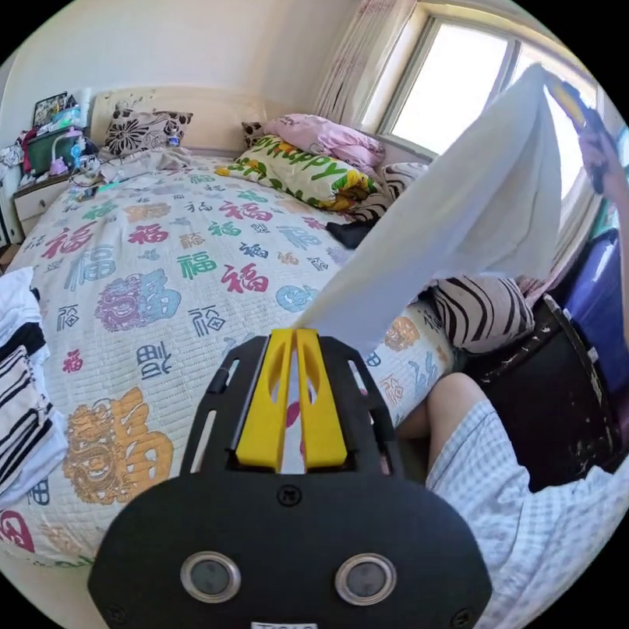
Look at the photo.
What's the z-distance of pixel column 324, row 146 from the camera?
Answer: About 44 inches.
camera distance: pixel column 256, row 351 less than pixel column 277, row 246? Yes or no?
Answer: Yes.
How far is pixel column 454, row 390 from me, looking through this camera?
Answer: About 20 inches.
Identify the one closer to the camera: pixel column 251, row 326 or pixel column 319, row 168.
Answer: Pixel column 251, row 326.
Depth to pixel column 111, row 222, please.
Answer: About 20 inches.
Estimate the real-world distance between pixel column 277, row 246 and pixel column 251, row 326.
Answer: About 14 inches.
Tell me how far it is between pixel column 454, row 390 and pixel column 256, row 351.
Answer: About 24 inches.
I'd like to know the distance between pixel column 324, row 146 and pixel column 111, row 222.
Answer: About 47 inches.
